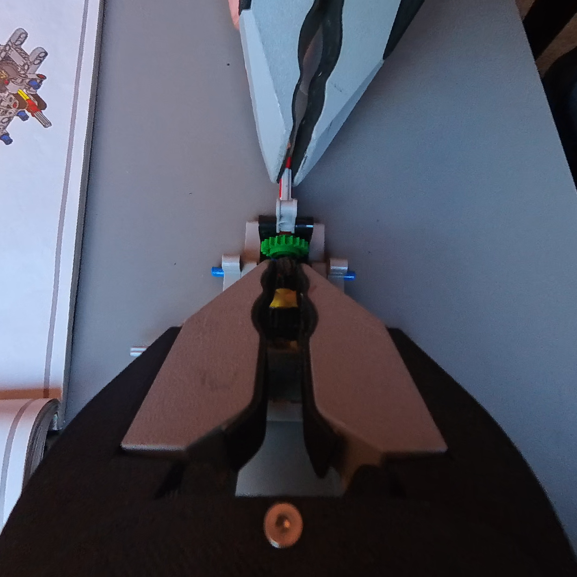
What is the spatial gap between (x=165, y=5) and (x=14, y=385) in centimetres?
23.0

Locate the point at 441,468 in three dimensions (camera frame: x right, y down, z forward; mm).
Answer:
(29, 34, 60)

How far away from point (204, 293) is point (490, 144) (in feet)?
0.630

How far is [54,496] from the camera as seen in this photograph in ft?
0.182

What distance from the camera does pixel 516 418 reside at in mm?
165

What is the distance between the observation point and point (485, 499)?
56mm

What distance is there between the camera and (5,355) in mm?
148

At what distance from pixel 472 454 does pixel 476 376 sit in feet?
0.403

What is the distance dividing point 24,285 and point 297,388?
14.0 centimetres

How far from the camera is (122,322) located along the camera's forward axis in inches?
6.31

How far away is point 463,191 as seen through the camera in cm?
19.4

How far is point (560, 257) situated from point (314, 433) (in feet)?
0.644

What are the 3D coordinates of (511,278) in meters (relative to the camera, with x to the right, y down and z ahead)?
(0.124, -0.005, 0.183)

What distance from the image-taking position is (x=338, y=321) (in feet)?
0.321

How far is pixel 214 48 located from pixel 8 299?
0.591 ft

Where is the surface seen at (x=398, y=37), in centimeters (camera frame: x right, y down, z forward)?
(4.6, -10.5, 14.1)

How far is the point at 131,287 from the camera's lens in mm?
165

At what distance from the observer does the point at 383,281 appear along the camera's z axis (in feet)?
0.579
